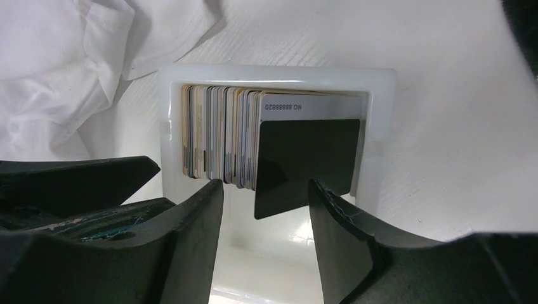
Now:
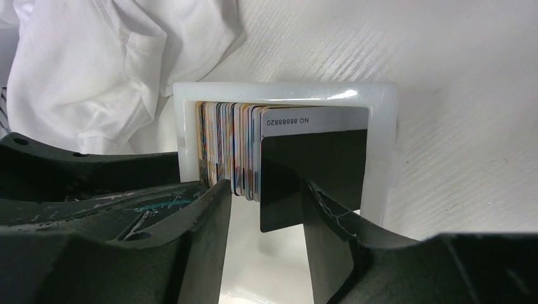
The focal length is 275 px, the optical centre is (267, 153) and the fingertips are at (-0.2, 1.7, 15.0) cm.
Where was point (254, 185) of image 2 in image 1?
[247, 172]
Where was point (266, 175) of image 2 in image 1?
[260, 159]
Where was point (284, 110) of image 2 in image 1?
[282, 95]
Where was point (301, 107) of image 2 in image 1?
[299, 94]
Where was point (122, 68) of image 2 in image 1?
[80, 43]
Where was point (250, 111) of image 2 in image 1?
[245, 95]
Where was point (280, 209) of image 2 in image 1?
[273, 197]
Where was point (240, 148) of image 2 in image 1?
[232, 134]
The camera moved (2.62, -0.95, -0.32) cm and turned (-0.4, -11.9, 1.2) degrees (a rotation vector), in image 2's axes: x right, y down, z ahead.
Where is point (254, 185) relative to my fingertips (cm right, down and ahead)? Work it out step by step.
Same point in image 1: (247, 172)
Lens distortion: small
With the camera's turn undone = (247, 172) rotated by (0.4, 11.9, -1.2) degrees = (305, 170)
Parallax in x = 305 - 254 = 51 px
Pixels from centre = 305 - 267 = 38 px
Depth = (focal length * move right - pixels from centre * move ahead) / parallax = (275 * 2.62 - 38 * (-0.32)) / 51 = (720.5 - (-12.16)) / 51 = 732.66 / 51 = 14.4 cm
Right of the camera = (x - centre x) * depth / focal length = (254 - 267) * 14.4 / 275 = -0.7 cm
Down from the camera = (y - centre y) * depth / focal length = (185 - 153) * 14.4 / 275 = 1.7 cm
From the fingertips = (right, down, depth) - fingertips = (-0.7, 1.7, 14.4) - (-0.2, 1.7, 15.0) = (-0.5, 0.0, -0.6) cm
Would closing now pinch that exact spot? yes
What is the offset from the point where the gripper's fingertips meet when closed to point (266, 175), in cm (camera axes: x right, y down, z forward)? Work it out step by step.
Same point in image 1: (260, 159)
Lens distortion: small
With the camera's turn undone = (260, 159) rotated by (0.4, 11.9, -1.2) degrees = (318, 157)
Parallax in x = 318 - 266 = 52 px
Pixels from centre = 318 - 267 = 51 px
Depth = (focal length * move right - pixels from centre * move ahead) / parallax = (275 * 2.62 - 51 * (-0.32)) / 52 = (720.5 - (-16.32)) / 52 = 736.82 / 52 = 14.2 cm
Right of the camera = (x - centre x) * depth / focal length = (266 - 267) * 14.2 / 275 = -0.1 cm
Down from the camera = (y - centre y) * depth / focal length = (175 - 153) * 14.2 / 275 = 1.1 cm
From the fingertips = (right, down, depth) - fingertips = (-0.1, 1.1, 14.2) - (-0.2, 1.7, 15.0) = (0.1, -0.6, -0.8) cm
Would closing now pinch that exact spot? yes
